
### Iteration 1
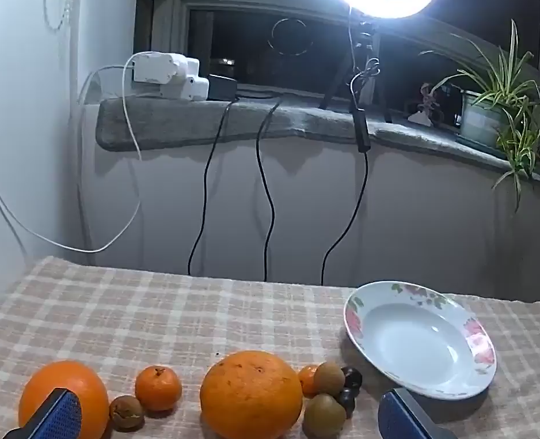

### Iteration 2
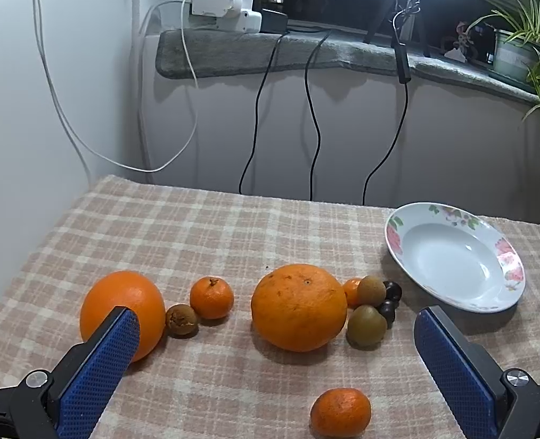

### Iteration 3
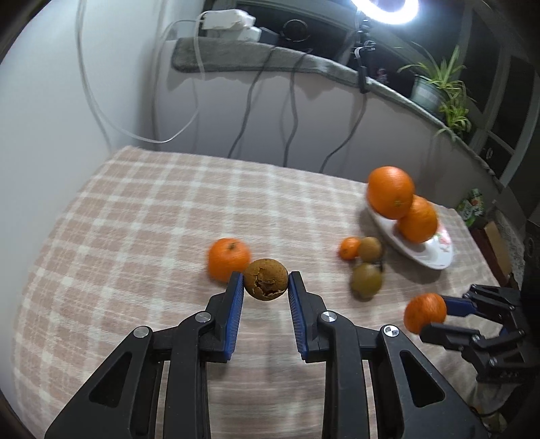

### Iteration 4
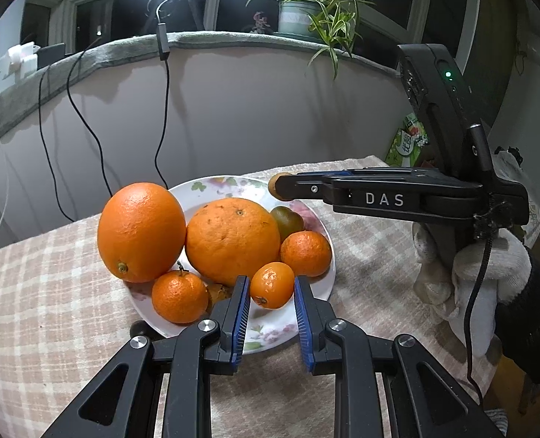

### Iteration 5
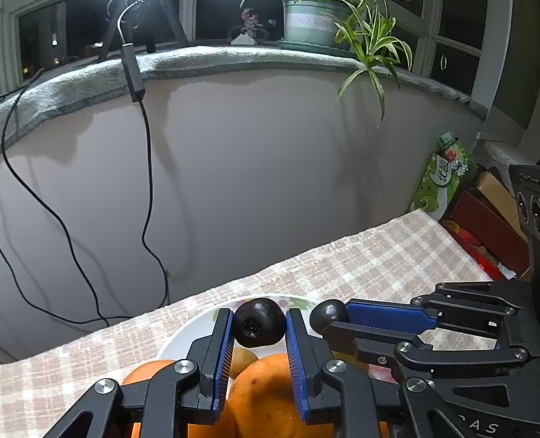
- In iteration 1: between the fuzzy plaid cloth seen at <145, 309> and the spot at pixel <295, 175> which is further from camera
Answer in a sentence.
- The spot at pixel <295, 175> is farther.
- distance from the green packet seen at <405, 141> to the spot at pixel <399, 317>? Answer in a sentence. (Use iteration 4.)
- They're about 27.7 in apart.
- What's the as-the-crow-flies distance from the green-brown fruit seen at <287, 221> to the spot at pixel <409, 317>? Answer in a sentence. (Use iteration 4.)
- That's roughly 6.1 in.
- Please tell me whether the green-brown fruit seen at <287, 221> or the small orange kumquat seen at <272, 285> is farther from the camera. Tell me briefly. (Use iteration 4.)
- Probably the green-brown fruit.
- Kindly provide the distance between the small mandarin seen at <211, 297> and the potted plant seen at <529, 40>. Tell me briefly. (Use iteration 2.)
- Looks like 28.7 in.
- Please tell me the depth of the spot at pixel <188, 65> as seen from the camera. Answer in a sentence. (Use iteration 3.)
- It's roughly 12.2 in from the lens.
